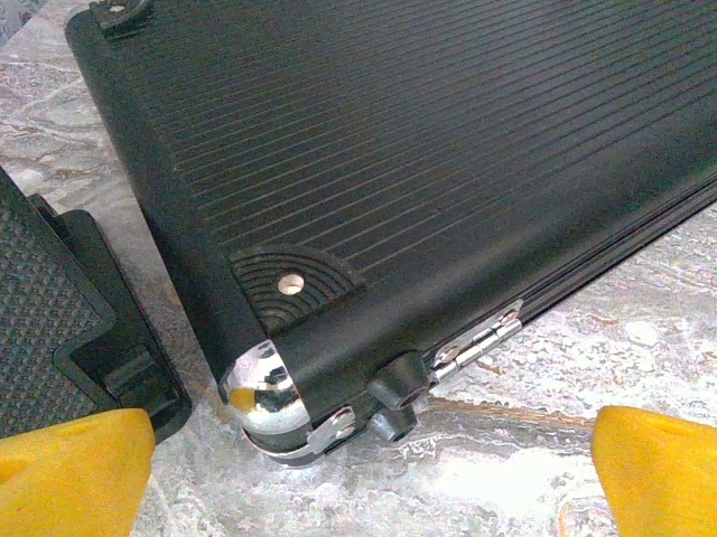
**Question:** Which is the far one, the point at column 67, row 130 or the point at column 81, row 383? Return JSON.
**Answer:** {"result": "point at column 67, row 130"}

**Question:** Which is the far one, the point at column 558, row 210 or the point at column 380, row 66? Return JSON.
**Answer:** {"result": "point at column 380, row 66"}

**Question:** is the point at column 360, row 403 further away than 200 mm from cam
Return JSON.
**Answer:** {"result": false}

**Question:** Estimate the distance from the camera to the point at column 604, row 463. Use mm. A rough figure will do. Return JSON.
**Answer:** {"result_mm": 90}

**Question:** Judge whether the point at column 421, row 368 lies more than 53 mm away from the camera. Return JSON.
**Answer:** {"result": true}

